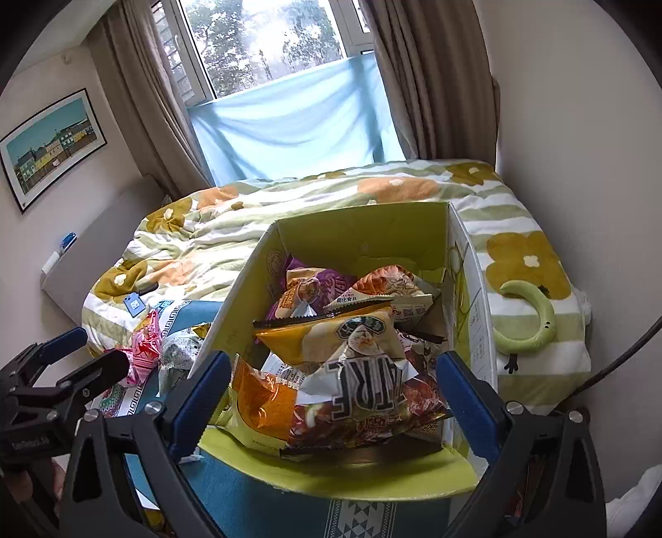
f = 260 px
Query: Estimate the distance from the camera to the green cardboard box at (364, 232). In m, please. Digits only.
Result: 0.328
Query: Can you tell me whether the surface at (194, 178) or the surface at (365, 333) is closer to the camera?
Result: surface at (365, 333)
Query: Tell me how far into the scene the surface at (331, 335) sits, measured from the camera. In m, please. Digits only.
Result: 0.166
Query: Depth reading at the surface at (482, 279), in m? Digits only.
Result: 0.179
